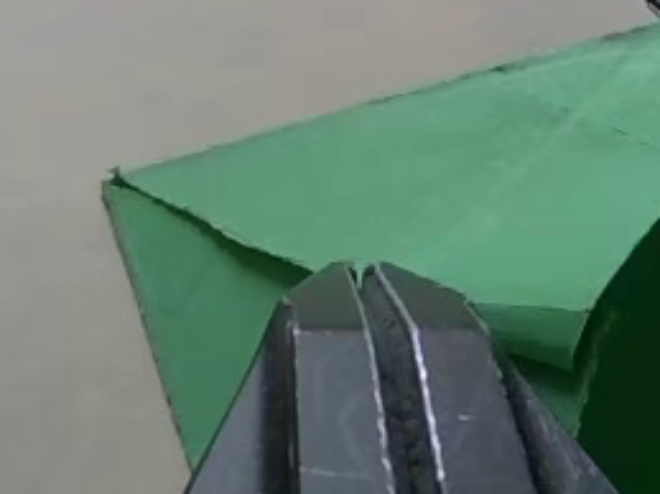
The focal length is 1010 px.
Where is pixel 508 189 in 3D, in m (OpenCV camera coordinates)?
(0.021, -0.007, 0.120)

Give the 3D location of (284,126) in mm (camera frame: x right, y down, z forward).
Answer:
(-7, -19, 160)

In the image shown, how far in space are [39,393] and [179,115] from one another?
0.054 metres

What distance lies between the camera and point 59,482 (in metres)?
0.111

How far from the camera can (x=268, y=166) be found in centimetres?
14.8

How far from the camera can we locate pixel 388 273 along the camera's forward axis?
86 millimetres

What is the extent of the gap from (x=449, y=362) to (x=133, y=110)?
9.3 cm

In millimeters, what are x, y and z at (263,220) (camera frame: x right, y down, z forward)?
(-9, -4, 138)

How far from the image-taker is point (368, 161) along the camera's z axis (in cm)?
14.1

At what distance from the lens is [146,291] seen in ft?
0.423

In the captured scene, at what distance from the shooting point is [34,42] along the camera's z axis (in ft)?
0.509

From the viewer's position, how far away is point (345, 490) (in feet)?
0.204

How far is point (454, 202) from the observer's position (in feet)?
0.398

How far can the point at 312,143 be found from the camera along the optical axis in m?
0.153

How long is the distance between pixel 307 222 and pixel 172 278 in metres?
0.019
